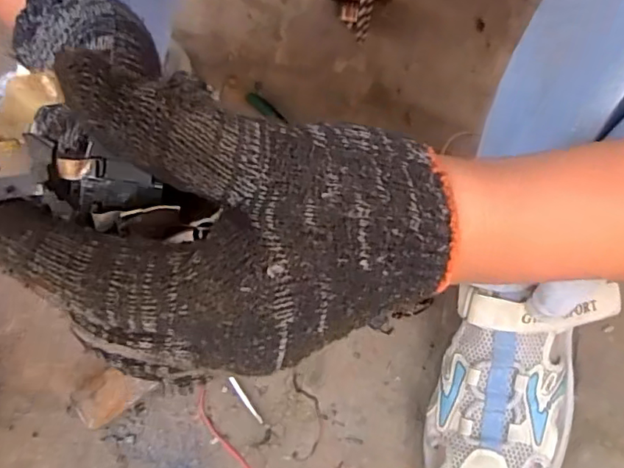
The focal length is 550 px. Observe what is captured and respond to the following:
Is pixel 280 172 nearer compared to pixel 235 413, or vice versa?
pixel 280 172

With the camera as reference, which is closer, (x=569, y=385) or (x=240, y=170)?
(x=240, y=170)

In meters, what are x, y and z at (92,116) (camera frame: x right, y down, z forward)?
(-0.056, -0.030, 0.142)

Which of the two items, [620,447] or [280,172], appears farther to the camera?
[620,447]

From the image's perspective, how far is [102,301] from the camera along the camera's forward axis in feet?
0.47

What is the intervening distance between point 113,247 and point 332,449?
368 mm

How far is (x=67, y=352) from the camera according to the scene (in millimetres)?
474

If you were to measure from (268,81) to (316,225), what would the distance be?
46.2cm

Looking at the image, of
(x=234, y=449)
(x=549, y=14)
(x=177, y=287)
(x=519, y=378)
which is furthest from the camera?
(x=234, y=449)

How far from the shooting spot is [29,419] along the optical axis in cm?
45.8

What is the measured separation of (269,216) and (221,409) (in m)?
0.36

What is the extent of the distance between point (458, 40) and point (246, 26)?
22.9 centimetres

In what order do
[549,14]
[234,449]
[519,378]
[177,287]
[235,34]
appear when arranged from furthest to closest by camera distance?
[235,34]
[234,449]
[519,378]
[549,14]
[177,287]

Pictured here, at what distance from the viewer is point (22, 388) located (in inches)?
18.22

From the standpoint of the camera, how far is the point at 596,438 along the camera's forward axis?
461 millimetres

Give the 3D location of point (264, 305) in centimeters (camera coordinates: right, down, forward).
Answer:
(-1.2, 1.8, 14.1)

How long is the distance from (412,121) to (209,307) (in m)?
0.46

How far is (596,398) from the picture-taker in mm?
473

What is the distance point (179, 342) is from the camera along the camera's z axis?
0.517 ft

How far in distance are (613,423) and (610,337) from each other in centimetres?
7.4

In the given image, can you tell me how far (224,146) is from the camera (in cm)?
15.3

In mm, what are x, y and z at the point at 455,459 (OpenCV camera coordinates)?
(107, 167, 401)

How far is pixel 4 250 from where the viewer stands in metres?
0.15
